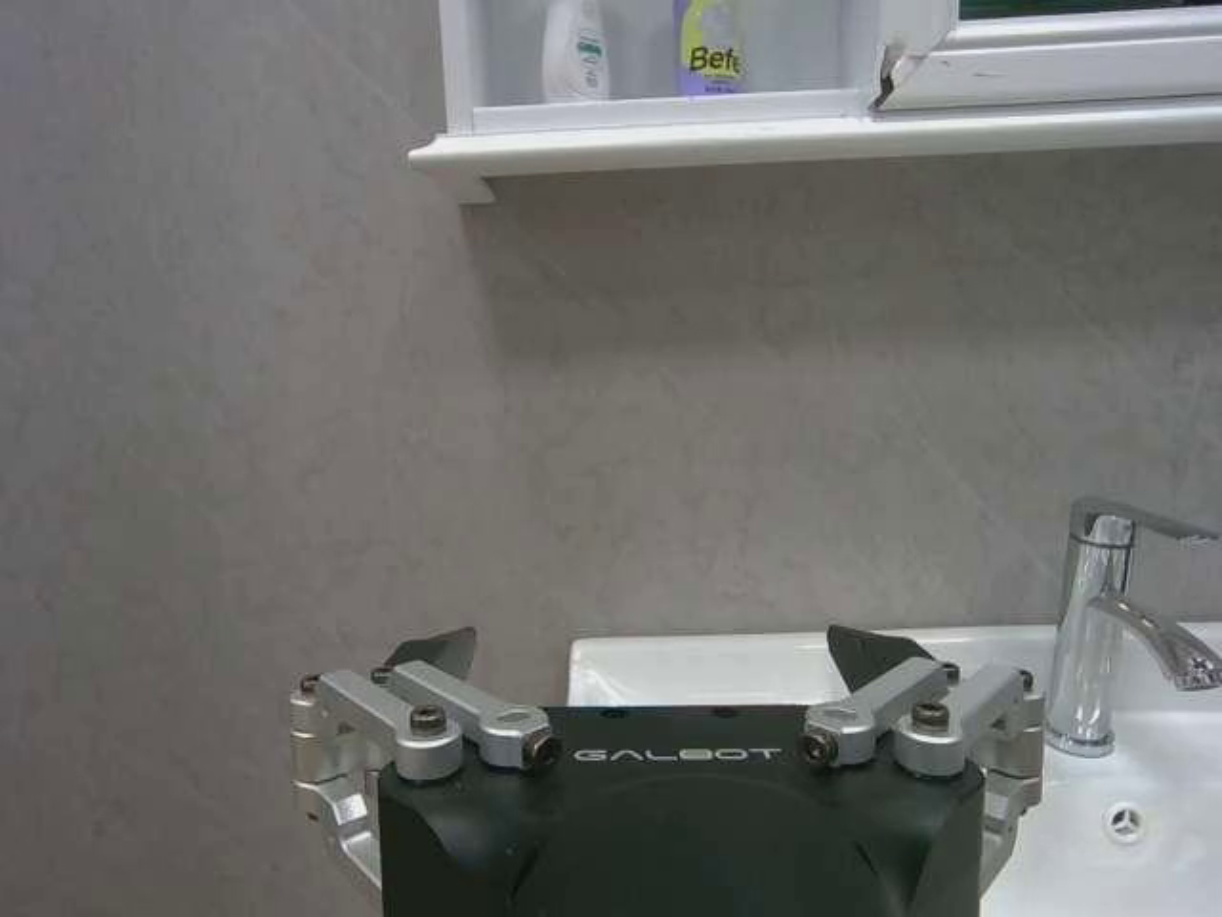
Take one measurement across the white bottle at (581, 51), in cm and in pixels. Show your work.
Actual span ≈ 4.2 cm
Edges: (543, 51), (606, 51)
Span in pixels = 606 − 543 = 63 px
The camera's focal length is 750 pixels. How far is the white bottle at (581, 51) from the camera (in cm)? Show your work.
Depth = focal length × actual span / span in pixels = 750 × 4.2 / 63 = 50.0 cm
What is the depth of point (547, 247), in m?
0.597
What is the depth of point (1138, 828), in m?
0.521
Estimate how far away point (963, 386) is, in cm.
60.3
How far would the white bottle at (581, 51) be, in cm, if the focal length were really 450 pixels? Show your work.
Depth = focal length × actual span / span in pixels = 450 × 4.2 / 63 = 30.0 cm
